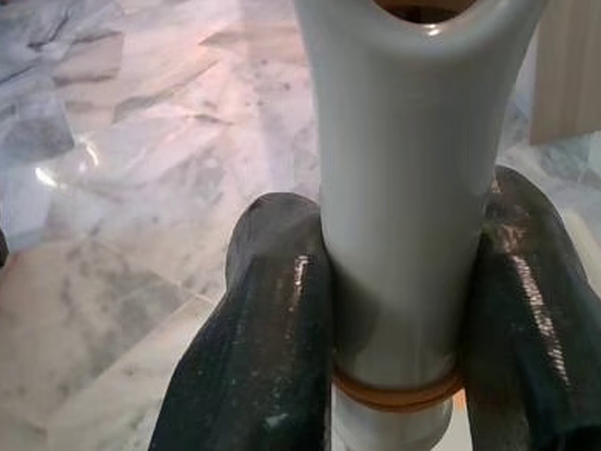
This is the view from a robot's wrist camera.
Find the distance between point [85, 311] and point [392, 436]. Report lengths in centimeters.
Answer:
112.7 centimeters
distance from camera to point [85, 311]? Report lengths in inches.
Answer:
45.4 inches
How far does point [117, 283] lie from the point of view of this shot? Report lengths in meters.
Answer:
1.188 meters
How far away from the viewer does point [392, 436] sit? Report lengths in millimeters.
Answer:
102 millimeters
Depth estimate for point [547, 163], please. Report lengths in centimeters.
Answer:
122.6 centimeters
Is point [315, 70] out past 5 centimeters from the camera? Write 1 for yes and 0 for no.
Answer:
1
